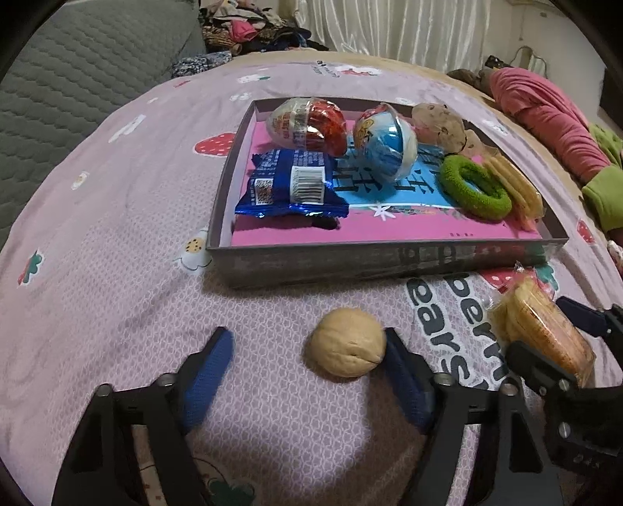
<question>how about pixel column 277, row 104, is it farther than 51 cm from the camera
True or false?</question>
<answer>false</answer>
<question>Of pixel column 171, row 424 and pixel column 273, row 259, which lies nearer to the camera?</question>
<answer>pixel column 171, row 424</answer>
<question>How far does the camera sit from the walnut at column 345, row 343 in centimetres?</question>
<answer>9.8 cm</answer>
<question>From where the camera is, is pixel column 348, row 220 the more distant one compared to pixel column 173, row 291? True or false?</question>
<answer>true</answer>
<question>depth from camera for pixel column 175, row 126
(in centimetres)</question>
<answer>25.7 cm</answer>
